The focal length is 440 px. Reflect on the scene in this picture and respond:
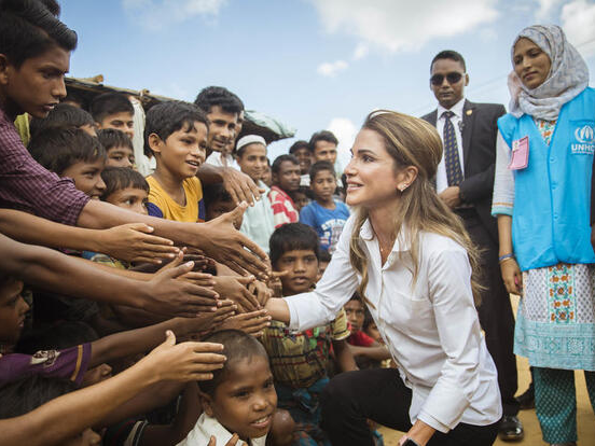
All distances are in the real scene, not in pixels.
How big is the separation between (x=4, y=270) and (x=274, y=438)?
1883 millimetres

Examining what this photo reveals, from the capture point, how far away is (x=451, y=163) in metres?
4.11

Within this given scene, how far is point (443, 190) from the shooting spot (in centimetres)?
406

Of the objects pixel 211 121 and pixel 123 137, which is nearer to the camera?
pixel 123 137

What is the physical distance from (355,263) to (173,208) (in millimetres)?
1343

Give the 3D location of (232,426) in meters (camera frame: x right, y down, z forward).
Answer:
(-0.33, 1.02, 2.18)

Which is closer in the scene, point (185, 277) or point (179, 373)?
point (179, 373)

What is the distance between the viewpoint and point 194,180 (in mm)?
3515

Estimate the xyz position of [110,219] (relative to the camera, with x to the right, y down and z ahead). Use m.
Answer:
(-0.91, -0.02, 2.10)

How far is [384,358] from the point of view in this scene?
13.5 feet

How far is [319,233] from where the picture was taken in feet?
17.1

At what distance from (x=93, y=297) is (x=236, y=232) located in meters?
0.74

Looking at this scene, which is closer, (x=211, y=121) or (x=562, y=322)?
(x=562, y=322)

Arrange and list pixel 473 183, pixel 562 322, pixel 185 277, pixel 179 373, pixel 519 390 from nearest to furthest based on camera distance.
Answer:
pixel 179 373
pixel 185 277
pixel 562 322
pixel 473 183
pixel 519 390

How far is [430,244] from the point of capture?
2272 mm

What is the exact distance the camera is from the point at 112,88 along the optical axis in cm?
565

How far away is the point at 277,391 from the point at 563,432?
200 cm

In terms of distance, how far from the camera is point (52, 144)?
2.61 m

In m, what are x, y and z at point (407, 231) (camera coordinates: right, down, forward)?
(0.59, 0.04, 2.34)

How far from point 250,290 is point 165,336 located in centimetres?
55

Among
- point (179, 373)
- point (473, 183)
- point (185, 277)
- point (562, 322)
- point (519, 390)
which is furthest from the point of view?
point (519, 390)

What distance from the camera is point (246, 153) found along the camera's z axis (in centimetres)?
536

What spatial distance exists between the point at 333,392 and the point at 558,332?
168 centimetres
